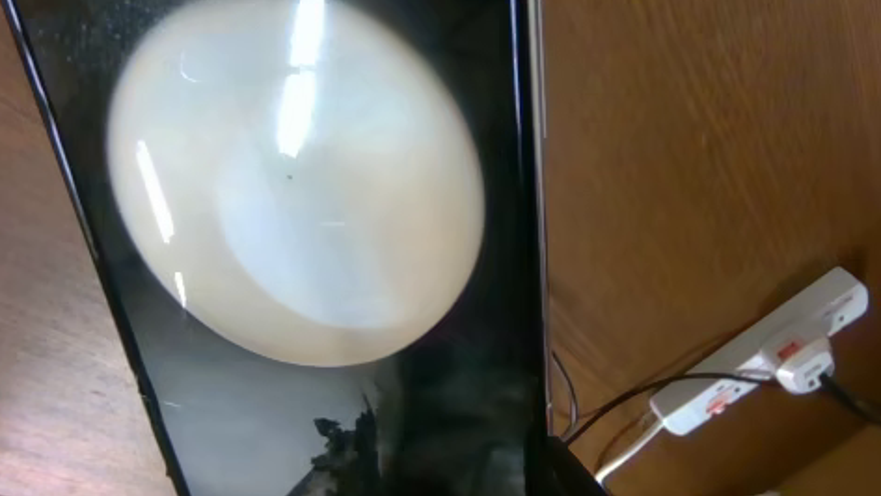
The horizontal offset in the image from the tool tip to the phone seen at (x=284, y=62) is 0.020 m to the left.
